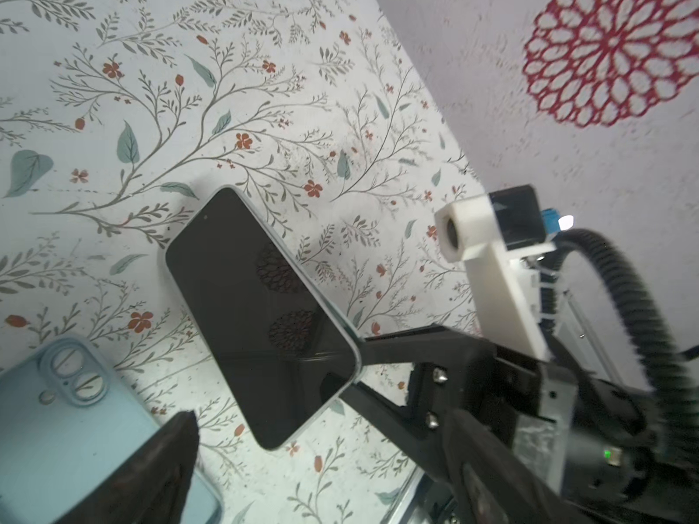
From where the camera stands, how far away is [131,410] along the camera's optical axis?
0.174 m

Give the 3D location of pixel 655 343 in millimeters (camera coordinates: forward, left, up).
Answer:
(106, -99, -25)

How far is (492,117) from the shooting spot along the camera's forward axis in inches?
18.57

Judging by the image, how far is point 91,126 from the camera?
19.5 centimetres

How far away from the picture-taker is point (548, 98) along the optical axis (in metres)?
0.420

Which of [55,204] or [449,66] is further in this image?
[449,66]

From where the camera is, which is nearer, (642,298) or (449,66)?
(642,298)

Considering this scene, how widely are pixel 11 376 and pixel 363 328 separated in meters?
0.244

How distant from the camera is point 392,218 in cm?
33.9

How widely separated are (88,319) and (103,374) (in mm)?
34

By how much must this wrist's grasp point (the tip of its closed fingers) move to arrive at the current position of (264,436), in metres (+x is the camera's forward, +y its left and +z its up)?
(0.065, 0.037, -0.040)

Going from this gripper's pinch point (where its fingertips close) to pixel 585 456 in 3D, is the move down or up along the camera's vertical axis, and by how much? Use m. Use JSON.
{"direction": "down", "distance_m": 0.032}

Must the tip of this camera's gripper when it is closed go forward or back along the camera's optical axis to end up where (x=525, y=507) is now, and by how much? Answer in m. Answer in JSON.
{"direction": "back", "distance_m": 0.028}

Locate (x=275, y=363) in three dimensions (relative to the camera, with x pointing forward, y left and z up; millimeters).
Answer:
(165, 43, -54)

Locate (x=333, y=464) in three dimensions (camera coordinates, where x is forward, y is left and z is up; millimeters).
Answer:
(240, 15, -154)

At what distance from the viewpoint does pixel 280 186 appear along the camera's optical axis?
268mm

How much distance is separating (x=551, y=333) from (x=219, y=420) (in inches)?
8.44

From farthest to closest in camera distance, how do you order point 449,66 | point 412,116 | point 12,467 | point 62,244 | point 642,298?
point 449,66
point 412,116
point 62,244
point 12,467
point 642,298

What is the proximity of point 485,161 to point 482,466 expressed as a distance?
1.674 ft

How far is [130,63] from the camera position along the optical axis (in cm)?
21.9

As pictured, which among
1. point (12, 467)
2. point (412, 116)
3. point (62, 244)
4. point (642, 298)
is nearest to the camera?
point (642, 298)

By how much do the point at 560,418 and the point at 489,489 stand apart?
7.0cm

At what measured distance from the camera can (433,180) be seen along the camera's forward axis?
1.293 feet

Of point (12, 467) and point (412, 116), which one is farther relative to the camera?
point (412, 116)

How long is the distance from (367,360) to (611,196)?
457 millimetres

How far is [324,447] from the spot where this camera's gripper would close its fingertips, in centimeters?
17.2

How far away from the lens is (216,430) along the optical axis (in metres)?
0.199
